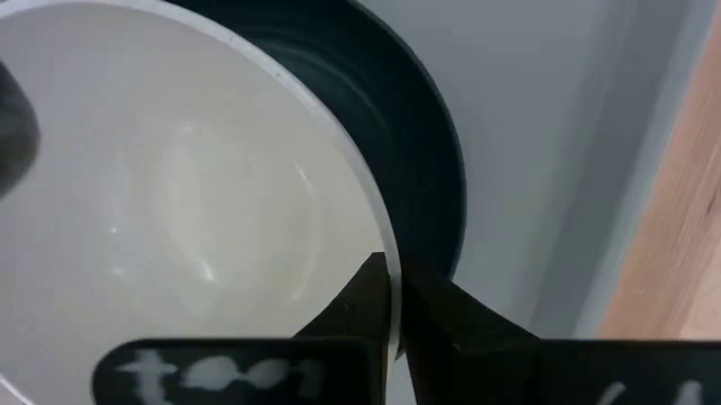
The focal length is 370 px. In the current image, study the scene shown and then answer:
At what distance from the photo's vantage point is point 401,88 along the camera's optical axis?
0.157m

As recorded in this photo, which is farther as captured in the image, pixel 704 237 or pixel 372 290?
pixel 704 237

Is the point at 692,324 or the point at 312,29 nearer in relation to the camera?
the point at 312,29

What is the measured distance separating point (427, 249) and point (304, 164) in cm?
7.6

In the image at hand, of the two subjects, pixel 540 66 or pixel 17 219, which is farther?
pixel 540 66

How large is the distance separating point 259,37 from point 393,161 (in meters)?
0.084

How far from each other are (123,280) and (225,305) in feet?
0.132

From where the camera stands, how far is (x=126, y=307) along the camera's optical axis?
14.1cm

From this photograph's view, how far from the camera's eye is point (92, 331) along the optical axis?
0.136 m

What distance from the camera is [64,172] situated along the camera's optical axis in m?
0.126

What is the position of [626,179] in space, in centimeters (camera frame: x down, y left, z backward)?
(-1.2, -11.5, -15.8)

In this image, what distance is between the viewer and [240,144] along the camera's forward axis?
0.128 m

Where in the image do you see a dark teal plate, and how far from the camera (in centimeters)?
(423,146), 16.2 centimeters

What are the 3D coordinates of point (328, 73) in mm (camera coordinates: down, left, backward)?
(-60, 16, -166)

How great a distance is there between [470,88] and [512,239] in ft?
0.258

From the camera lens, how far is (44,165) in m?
0.122

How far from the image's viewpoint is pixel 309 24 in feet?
0.526

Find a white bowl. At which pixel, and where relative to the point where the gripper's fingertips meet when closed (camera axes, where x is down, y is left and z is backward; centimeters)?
(169,192), offset (-2.4, 8.4, -2.8)

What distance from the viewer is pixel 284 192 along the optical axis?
5.21 inches
